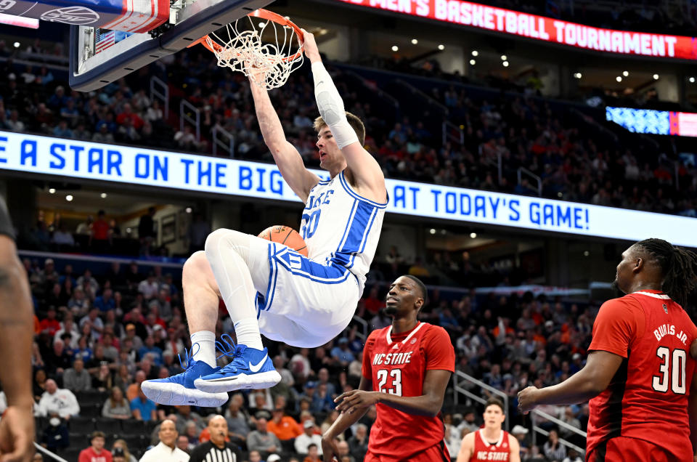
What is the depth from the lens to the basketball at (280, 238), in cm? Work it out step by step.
Edge pixels: (259, 233), (307, 253)
True size across the line of sight ≈ 30.6 cm
Size in pixels = √((307 − 259)² + (253 − 233)²) = 52 px
Focal length ≈ 920 px
Distance = focal length × true size ÷ size in pixels = 920 × 30.6 ÷ 52 = 541.4 cm
